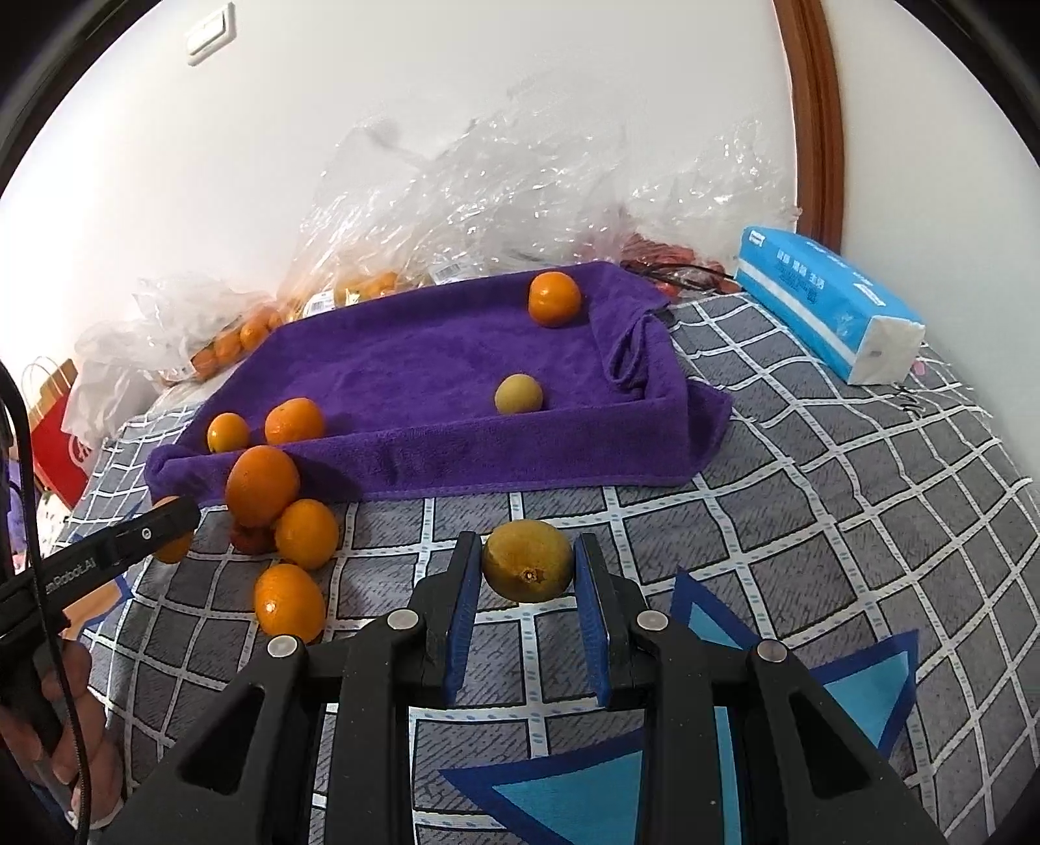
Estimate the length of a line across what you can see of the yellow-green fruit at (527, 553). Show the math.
Physical size ≈ 2.5 cm
Edge pixels: (527, 518), (529, 602)
Size in pixels = √((529 − 527)² + (602 − 518)²) = 84 px
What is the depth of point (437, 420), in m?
0.23
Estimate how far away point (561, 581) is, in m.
0.11
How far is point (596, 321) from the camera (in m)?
0.27
